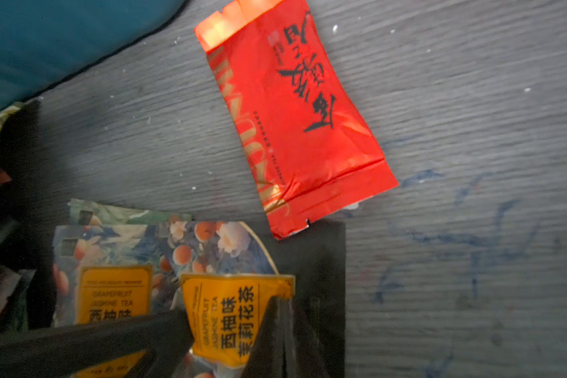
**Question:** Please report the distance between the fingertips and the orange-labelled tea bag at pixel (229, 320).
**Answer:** approximately 2.5 cm

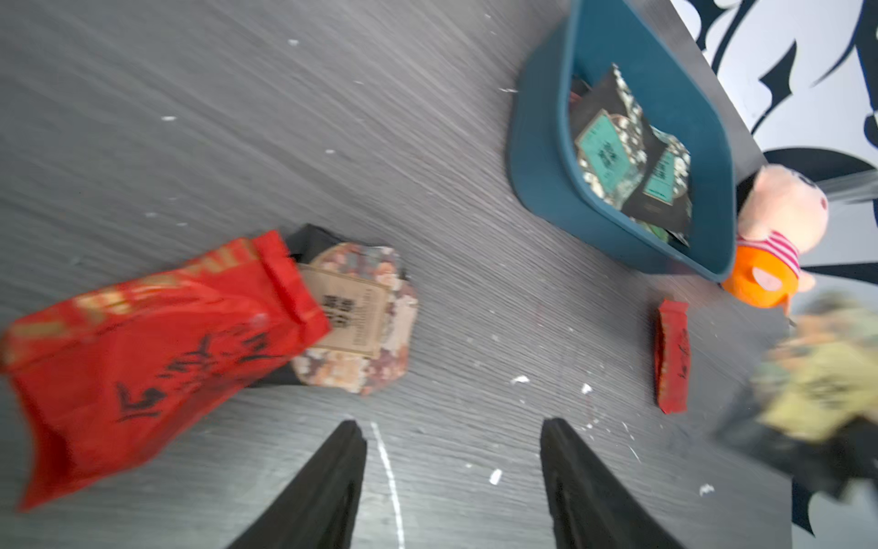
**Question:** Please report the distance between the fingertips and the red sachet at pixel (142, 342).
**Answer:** approximately 11.0 cm

